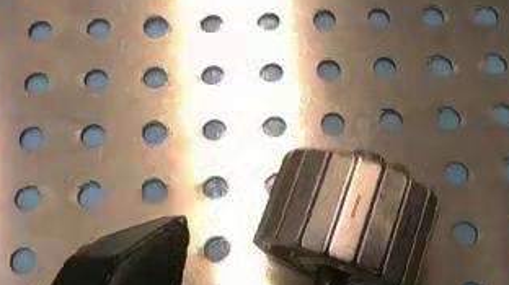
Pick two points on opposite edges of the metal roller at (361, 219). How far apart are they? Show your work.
True size ≈ 3.1 cm
Edges: (271, 192), (428, 239)
Apparent size = √((428 − 271)² + (239 − 192)²) = 164 px
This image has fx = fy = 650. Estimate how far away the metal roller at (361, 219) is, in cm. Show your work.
Depth = focal length × true size ÷ apparent size = 650 × 3.1 ÷ 164 = 12.3 cm
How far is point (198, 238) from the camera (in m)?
0.148
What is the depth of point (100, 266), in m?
0.079
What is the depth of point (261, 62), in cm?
16.5
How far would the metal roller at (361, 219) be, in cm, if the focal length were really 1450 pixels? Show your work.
Depth = focal length × true size ÷ apparent size = 1450 × 3.1 ÷ 164 = 27.4 cm
